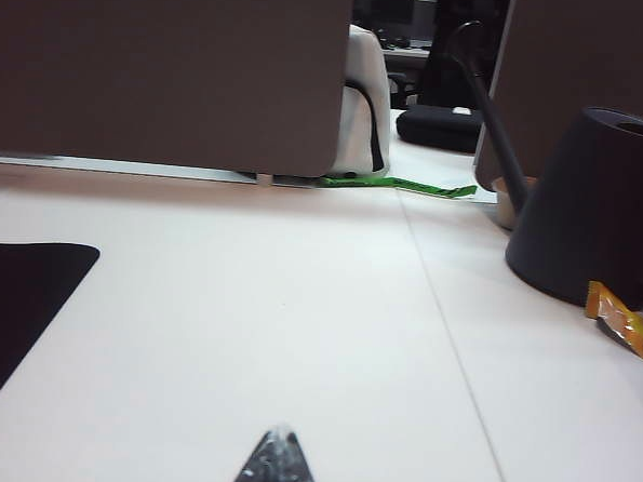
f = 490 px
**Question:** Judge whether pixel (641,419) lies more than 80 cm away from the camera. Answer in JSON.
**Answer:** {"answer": false}

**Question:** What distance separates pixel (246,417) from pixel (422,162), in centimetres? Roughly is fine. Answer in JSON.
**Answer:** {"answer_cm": 69}

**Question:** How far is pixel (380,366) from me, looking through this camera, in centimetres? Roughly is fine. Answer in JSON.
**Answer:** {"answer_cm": 37}

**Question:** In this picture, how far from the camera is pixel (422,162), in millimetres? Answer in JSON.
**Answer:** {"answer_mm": 912}

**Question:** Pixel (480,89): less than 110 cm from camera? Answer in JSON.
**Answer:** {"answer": true}

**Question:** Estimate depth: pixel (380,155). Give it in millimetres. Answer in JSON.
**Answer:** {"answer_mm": 764}

